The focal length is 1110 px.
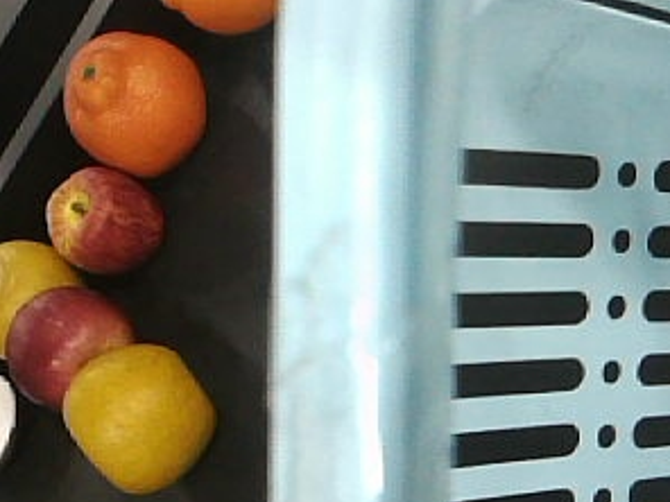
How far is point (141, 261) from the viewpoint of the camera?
684mm

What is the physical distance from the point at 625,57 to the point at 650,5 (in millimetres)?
25

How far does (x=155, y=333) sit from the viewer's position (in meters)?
0.681

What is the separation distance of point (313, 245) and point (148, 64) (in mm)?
655

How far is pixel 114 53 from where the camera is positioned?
718 millimetres

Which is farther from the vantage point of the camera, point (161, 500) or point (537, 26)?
point (161, 500)

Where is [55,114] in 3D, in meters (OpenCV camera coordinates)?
(-0.192, -0.094, 0.777)

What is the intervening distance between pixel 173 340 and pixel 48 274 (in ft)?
0.318

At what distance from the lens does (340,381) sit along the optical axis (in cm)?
8.8

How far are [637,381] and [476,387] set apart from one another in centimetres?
5.2

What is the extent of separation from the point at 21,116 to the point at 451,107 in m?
0.827

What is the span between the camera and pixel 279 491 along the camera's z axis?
8.7 centimetres

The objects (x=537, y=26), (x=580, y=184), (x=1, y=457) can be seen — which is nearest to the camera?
(x=537, y=26)

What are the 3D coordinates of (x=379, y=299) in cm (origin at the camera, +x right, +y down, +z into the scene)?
(0.3, 0.4, 8.5)

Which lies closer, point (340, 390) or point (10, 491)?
point (340, 390)

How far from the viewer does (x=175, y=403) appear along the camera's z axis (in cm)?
61.1

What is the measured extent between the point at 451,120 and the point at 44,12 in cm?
82.0

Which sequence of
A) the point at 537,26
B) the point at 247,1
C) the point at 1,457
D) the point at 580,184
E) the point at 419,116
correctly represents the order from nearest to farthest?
the point at 419,116, the point at 537,26, the point at 580,184, the point at 247,1, the point at 1,457

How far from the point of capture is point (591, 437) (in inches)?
12.46

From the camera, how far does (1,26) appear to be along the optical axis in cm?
86.2

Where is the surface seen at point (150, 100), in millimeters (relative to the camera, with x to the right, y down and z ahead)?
(-117, -95, 716)

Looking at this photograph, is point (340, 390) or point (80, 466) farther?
point (80, 466)

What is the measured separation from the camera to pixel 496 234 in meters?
0.265
